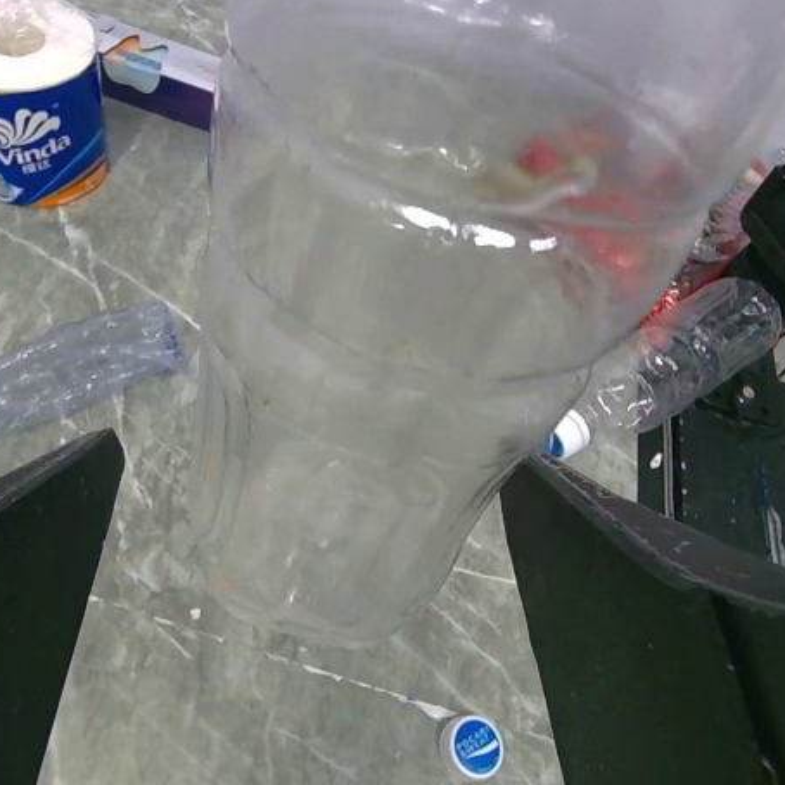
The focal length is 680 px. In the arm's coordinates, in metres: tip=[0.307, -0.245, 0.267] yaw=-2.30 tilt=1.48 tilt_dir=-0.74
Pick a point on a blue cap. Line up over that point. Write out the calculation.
Blue cap: at (471, 746)
Spot straight below the gripper: (250, 672)
Error right in the image ≈ 0.116 m
Error up in the image ≈ -0.032 m
Image right, in the arm's axes = (cos(yaw), sin(yaw)) = (cos(-2.30), sin(-2.30)) = (-0.666, -0.746)
Image up, in the arm's axes = (-sin(yaw), cos(yaw)) = (0.746, -0.666)
Move = error right × image right + error up × image up = 0.116 × (-0.666, -0.746) + (-0.032) × (0.746, -0.666) = (-0.101, -0.065) m
New position = tip + move = (0.307, -0.245) + (-0.101, -0.065) = (0.206, -0.310) m
Length of the move = √((-0.101)² + (-0.065)²) = 0.120 m
Lined up to begin with (within 0.02 m)? 0.120 ≥ 0.02, so no
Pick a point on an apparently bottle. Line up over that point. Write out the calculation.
Apparently bottle: at (87, 360)
Spot straight below the gripper: (250, 672)
Error right in the image ≈ -0.118 m
Error up in the image ≈ 0.176 m
Image right, in the arm's axes = (cos(yaw), sin(yaw)) = (cos(-2.30), sin(-2.30)) = (-0.666, -0.746)
Image up, in the arm's axes = (-sin(yaw), cos(yaw)) = (0.746, -0.666)
Move = error right × image right + error up × image up = -0.118 × (-0.666, -0.746) + 0.176 × (0.746, -0.666) = (0.210, -0.029) m
New position = tip + move = (0.307, -0.245) + (0.210, -0.029) = (0.517, -0.274) m
Length of the move = √(0.210² + (-0.029)²) = 0.212 m
Lined up to begin with (within 0.02 m)? 0.212 ≥ 0.02, so no
